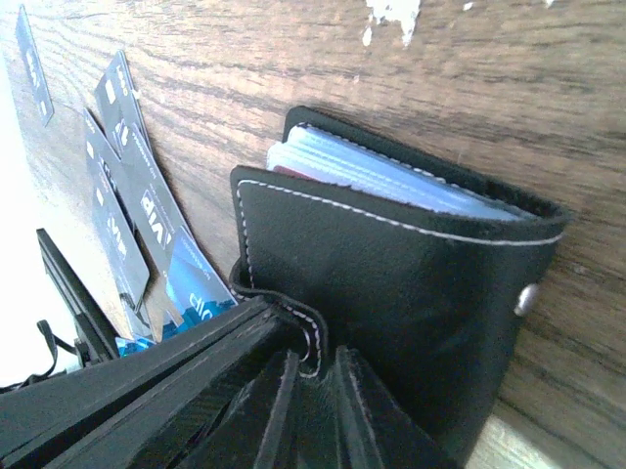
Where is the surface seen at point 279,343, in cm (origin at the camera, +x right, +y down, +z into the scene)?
(-0.8, 2.8, 9.7)

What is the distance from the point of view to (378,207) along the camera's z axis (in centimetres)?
7.7

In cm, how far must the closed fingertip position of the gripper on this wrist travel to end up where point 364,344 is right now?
1.5

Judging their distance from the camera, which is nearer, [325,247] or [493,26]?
[493,26]

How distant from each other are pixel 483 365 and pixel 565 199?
3.5 cm

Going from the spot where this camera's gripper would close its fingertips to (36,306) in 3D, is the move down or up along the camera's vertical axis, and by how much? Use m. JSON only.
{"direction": "down", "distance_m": 0.079}

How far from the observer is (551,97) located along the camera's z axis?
65mm

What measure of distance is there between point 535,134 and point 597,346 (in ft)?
0.133

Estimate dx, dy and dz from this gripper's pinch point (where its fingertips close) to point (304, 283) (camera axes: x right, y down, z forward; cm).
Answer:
(-0.3, -2.2, 0.3)

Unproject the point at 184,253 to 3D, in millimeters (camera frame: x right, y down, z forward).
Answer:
(-62, 9, 186)

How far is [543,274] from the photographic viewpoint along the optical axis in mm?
71

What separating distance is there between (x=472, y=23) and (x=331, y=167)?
0.042m

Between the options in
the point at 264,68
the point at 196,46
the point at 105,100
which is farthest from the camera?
the point at 105,100

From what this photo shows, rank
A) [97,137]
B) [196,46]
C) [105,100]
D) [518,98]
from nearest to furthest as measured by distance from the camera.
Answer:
[518,98], [196,46], [105,100], [97,137]

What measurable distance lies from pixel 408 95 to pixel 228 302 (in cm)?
11.6

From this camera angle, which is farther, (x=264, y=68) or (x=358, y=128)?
(x=264, y=68)

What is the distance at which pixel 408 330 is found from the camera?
3.13 inches

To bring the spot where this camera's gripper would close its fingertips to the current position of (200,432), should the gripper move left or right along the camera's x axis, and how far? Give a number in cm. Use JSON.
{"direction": "left", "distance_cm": 2.7}

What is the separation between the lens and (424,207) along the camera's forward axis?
0.080 metres

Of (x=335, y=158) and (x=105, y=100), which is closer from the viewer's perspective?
(x=335, y=158)

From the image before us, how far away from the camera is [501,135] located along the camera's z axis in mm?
72

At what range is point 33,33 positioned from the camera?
0.984 ft

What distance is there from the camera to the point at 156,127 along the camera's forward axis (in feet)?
0.589

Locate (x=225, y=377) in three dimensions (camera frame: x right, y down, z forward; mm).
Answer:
(-20, 33, 89)

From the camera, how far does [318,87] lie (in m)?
0.102

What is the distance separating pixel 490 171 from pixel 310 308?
5.3 cm

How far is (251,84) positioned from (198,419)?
97mm
